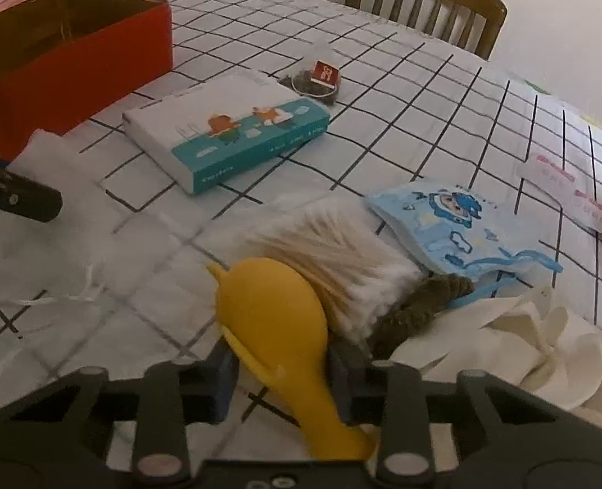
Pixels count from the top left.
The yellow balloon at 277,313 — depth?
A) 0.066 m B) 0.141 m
B)
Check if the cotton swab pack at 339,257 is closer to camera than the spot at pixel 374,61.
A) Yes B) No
A)
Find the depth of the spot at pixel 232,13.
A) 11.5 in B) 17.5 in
B)
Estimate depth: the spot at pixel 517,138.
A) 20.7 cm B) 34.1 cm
B)
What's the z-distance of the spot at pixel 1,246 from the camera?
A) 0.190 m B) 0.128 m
A)
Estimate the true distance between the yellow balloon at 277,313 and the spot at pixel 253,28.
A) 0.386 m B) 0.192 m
A)
